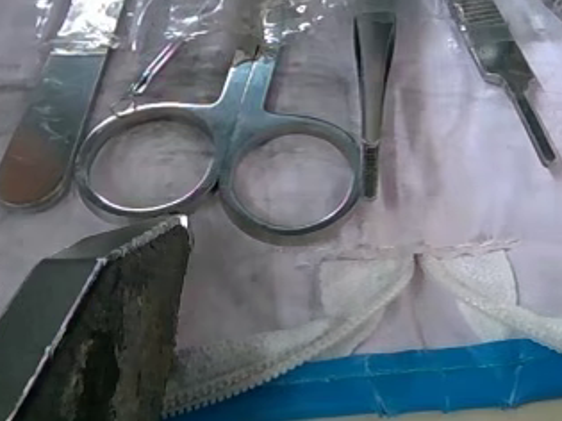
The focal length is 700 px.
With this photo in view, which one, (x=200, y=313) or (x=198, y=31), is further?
(x=198, y=31)

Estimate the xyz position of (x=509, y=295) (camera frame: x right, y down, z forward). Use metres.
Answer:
(0.032, 0.012, 0.095)

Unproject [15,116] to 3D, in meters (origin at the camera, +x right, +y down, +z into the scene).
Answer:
(-0.043, -0.015, 0.119)

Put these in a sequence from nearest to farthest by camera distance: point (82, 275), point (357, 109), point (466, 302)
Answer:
point (82, 275) < point (466, 302) < point (357, 109)

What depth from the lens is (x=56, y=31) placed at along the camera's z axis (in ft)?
0.443

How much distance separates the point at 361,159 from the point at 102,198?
0.040m

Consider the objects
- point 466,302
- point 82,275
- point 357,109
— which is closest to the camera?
point 82,275

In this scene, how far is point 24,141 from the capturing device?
0.115 meters

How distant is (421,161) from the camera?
4.36 inches

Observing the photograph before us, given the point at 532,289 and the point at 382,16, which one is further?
the point at 382,16

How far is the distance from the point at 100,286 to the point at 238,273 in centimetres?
3.2

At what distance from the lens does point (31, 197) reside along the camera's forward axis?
107 millimetres

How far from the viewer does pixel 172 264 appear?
0.095m

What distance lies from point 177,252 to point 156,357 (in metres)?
0.016

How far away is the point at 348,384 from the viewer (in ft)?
0.300

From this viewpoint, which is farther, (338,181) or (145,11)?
(145,11)

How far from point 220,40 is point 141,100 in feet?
0.064

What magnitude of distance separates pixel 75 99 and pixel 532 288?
0.080 m

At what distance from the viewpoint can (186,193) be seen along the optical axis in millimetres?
109

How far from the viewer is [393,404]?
0.293ft

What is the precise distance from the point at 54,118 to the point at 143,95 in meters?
0.015

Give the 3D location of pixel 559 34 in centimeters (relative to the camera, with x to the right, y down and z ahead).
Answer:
(5.3, -3.3, 12.7)

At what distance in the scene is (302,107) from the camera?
0.393 ft
